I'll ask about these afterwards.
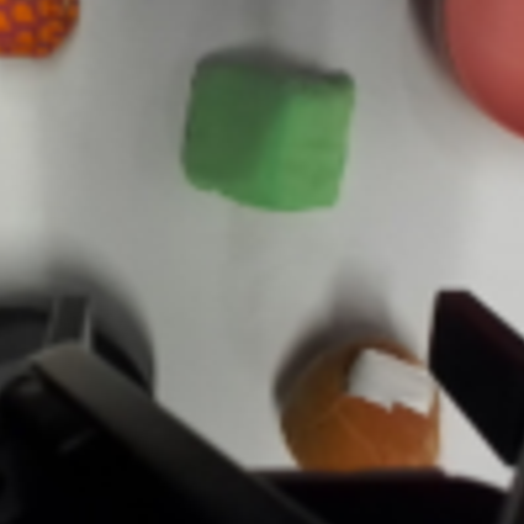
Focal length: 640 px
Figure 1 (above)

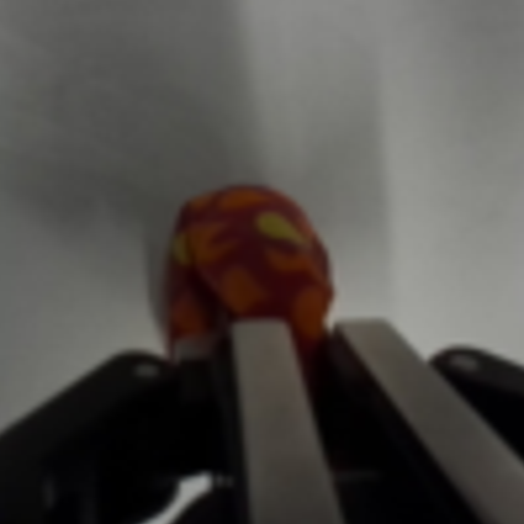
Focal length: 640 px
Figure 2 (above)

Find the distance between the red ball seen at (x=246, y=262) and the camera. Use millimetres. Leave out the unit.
144
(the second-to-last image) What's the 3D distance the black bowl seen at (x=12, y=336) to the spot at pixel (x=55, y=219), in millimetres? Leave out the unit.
84
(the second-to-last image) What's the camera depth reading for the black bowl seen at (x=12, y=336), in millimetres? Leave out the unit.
373
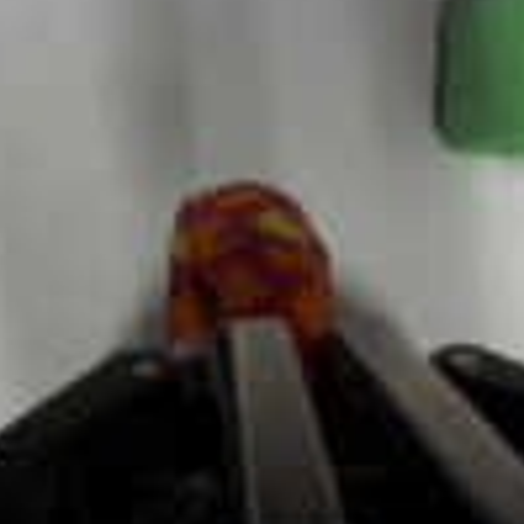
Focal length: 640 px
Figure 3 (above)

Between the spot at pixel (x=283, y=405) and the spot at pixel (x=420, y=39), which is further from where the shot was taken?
spot at pixel (x=420, y=39)
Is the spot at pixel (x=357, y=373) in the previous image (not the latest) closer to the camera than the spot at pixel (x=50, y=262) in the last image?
yes
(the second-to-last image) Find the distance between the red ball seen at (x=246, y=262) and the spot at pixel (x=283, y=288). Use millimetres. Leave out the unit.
11
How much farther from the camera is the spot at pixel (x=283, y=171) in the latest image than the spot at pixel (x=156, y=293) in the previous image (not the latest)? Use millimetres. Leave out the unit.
149
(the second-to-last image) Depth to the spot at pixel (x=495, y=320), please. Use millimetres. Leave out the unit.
223
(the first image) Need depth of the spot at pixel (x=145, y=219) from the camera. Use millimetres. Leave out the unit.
421
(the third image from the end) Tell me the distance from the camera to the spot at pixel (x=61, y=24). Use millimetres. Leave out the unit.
340
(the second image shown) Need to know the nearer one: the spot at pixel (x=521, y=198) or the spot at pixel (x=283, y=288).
spot at pixel (x=283, y=288)
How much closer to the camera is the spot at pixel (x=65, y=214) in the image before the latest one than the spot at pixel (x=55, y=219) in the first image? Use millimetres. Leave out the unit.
231
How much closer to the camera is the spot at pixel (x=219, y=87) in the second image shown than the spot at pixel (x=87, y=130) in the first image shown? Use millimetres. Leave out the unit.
215
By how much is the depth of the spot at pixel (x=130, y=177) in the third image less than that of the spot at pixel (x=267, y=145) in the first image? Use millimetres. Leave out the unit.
52
